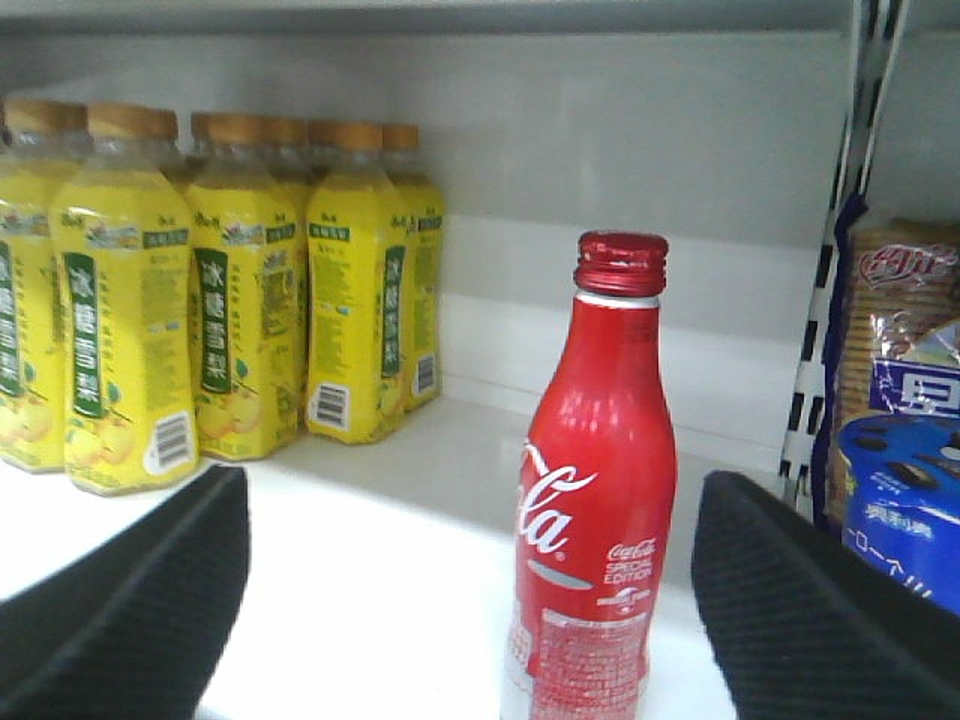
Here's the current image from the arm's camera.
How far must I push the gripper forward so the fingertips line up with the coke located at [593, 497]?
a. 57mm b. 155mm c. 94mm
c. 94mm
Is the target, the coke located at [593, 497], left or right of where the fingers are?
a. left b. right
b. right
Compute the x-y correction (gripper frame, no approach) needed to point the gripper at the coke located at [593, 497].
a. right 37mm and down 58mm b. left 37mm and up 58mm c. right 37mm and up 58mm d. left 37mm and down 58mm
a. right 37mm and down 58mm
